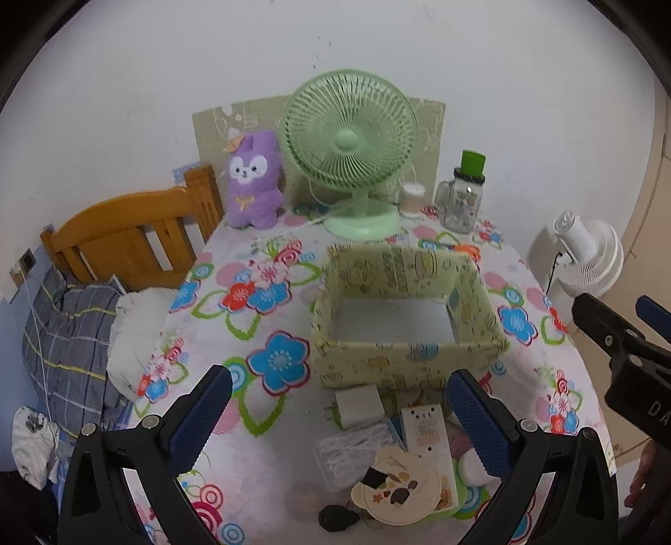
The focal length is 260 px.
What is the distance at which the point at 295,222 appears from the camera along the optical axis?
565 mm

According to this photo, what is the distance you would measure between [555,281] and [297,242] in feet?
2.626

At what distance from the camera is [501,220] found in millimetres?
662

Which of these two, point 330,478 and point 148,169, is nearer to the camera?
point 330,478

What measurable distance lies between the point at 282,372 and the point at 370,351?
14.1 centimetres

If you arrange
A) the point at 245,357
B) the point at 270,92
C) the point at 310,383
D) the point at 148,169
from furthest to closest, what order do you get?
the point at 148,169, the point at 270,92, the point at 245,357, the point at 310,383

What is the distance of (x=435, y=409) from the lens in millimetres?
242

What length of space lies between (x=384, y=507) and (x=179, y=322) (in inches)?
15.15

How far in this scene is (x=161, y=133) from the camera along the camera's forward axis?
0.441m

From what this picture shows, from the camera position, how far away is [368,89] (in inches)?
10.90

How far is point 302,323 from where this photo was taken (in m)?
0.364

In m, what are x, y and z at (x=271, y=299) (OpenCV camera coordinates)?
(-0.106, 0.010, 0.396)

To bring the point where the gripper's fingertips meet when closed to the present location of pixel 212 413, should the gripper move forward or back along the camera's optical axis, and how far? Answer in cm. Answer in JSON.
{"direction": "back", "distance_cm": 4.6}

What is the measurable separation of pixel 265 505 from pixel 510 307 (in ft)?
1.498

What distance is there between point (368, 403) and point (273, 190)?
464mm

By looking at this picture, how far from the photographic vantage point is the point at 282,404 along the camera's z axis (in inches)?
10.92

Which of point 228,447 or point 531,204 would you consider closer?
point 228,447

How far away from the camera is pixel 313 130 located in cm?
32.9

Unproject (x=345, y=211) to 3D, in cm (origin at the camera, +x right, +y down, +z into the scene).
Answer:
(1.5, -17.9, 54.5)

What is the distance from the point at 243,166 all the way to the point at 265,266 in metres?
0.233

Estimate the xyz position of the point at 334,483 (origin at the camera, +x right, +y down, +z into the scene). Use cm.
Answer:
(-0.5, 19.4, 21.1)

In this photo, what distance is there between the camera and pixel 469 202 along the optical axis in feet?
1.553

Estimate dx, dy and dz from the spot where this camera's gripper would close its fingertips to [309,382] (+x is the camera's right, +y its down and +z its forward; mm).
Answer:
(-35, 73, 169)

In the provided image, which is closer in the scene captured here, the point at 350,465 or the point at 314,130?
the point at 350,465

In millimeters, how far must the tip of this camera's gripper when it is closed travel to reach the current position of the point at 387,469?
146

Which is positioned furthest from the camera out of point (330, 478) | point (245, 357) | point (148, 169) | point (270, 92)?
point (148, 169)

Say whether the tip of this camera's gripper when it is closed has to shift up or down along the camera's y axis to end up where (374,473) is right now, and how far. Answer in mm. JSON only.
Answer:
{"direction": "down", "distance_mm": 127}
